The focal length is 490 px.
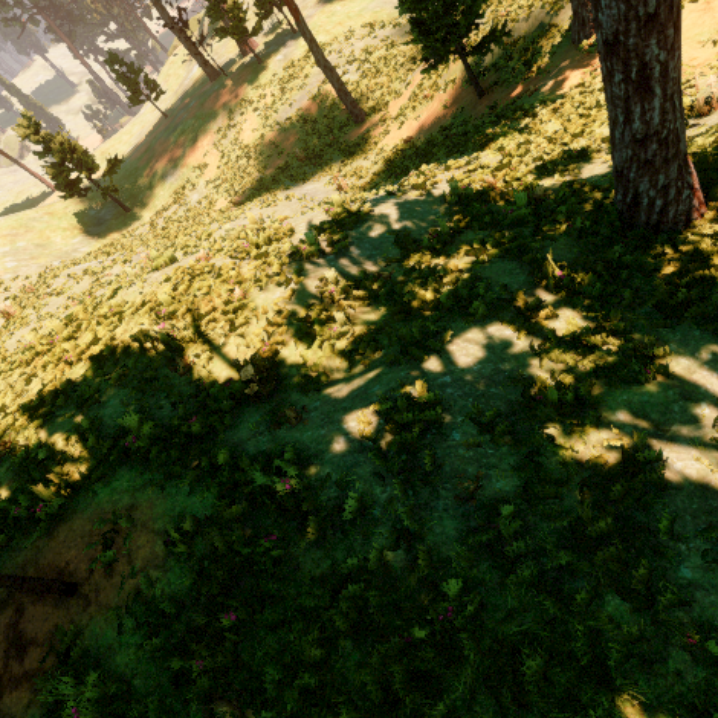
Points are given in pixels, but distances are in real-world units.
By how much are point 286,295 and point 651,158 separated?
20.4 ft

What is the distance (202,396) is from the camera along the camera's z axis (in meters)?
8.02

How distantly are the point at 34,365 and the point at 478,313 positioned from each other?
905 cm

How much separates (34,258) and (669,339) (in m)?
39.0

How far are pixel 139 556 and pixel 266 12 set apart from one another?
132 ft

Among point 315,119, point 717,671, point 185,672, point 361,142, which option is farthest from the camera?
point 315,119

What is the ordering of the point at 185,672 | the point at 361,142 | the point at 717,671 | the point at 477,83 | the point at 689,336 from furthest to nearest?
the point at 361,142 > the point at 477,83 > the point at 689,336 > the point at 185,672 > the point at 717,671

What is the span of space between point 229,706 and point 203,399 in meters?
4.36

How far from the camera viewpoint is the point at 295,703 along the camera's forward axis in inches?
191

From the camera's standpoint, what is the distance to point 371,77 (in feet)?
99.1

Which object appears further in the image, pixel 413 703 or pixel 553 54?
pixel 553 54

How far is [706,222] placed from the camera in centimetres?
809

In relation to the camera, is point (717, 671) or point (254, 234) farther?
point (254, 234)

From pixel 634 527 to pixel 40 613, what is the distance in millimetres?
7348

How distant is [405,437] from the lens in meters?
6.06

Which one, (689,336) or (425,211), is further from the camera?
(425,211)

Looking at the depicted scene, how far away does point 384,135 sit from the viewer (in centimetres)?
2535

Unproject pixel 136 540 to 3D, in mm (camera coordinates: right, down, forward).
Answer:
(-2849, 2314, 6228)

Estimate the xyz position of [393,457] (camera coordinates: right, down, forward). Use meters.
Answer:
(0.42, 1.22, 6.06)

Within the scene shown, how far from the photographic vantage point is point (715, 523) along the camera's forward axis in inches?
208

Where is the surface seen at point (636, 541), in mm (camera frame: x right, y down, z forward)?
(2863, 1885, 5115)

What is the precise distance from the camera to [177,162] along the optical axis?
36991 mm

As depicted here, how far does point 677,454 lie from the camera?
579 cm
